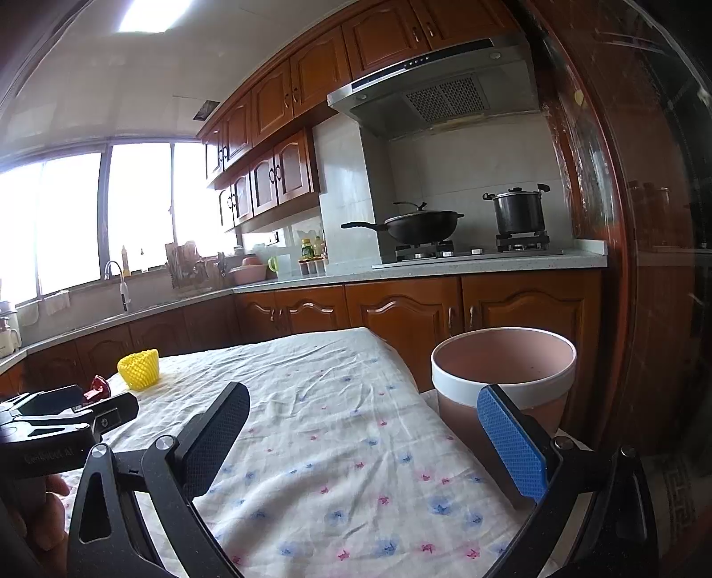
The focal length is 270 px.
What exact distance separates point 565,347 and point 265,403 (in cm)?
40.7

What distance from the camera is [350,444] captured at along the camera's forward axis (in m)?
0.23

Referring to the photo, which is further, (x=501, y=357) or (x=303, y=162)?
(x=303, y=162)

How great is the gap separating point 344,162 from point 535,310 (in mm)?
1126

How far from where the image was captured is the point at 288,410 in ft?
0.99

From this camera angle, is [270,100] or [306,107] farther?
[270,100]

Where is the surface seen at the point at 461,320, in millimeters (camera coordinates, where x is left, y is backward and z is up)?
(-312, -818, -47)

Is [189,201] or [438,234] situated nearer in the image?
[438,234]

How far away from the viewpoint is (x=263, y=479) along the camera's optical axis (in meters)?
0.18

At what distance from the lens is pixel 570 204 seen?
893mm

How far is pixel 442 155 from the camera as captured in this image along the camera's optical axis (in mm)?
1212

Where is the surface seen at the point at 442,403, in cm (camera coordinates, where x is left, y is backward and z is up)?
(-9.5, -30.0, -11.6)

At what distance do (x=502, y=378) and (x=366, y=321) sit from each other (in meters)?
0.67

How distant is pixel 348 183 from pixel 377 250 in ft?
1.26

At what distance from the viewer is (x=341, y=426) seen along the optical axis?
256 mm

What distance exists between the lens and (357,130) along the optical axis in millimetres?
1179

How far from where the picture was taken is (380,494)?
0.16m

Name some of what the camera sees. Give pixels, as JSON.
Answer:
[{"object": "net", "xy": [139, 369]}, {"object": "can", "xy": [99, 388]}]
